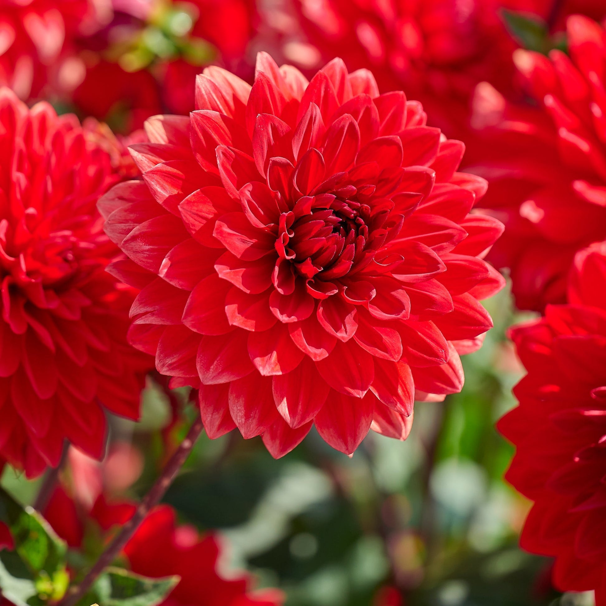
What depth would a depth sensor at the camera report for the pink-tinged petal at (300,393)? 10.6 inches.
Can you tell me which is farther away, the green leaf at (527,30) or the layered petal rosette at (302,253)? The green leaf.
What is the distance between the camera and the dahlia stem at (50,482)? 12.8 inches.
Tell me the distance from the viewpoint to the surface at (583,441). 11.7 inches.
the depth at the surface at (161,24)? 16.4 inches.
Give me the depth of the surface at (427,379). 10.9 inches.
